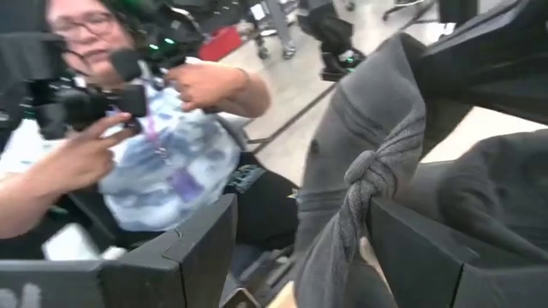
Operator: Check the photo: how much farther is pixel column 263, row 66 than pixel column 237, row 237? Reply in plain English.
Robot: My estimate is 262.9 cm.
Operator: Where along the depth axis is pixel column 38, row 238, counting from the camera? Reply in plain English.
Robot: Looks like 80.8 cm.
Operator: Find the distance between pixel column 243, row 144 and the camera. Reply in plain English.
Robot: I'd estimate 100.3 cm.
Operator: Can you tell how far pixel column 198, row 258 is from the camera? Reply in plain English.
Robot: The depth is 6.7 cm.
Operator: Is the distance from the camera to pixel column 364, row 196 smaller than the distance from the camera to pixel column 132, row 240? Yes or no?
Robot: Yes.
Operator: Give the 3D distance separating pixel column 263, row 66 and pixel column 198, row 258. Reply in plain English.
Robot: Close to 353.5 cm.
